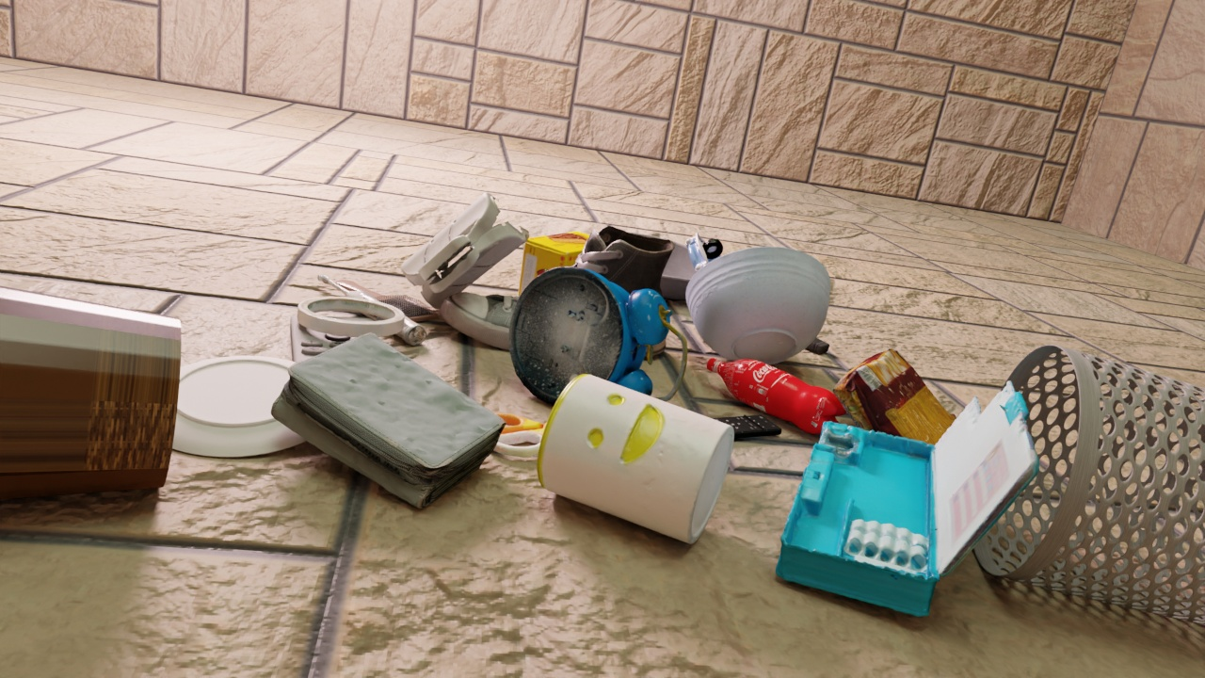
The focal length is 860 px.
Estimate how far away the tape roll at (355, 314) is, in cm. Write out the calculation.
Endpoints: (297, 312), (404, 322)
Real size ≈ 9.6 cm
Size in the image = √((404 − 297)² + (322 − 312)²) = 107 px
Depth = focal length × real size ÷ size in the image = 860 × 9.6 ÷ 107 = 77.2 cm
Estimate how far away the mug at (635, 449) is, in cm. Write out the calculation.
Endpoints: (546, 421), (721, 487)
Real size ≈ 12.3 cm
Size in the image = √((721 − 546)² + (487 − 421)²) = 187 px
Depth = focal length × real size ÷ size in the image = 860 × 12.3 ÷ 187 = 56.6 cm
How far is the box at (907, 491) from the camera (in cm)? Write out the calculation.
Endpoints: (804, 470), (1038, 470)
Real size ≈ 16.1 cm
Size in the image = 1038 − 804 = 234 px
Depth = focal length × real size ÷ size in the image = 860 × 16.1 ÷ 234 = 59.2 cm
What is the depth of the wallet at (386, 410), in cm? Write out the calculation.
Endpoints: (297, 361), (469, 474)
Real size ≈ 13.8 cm
Size in the image = √((469 − 297)² + (474 − 361)²) = 206 px
Depth = focal length × real size ÷ size in the image = 860 × 13.8 ÷ 206 = 57.6 cm
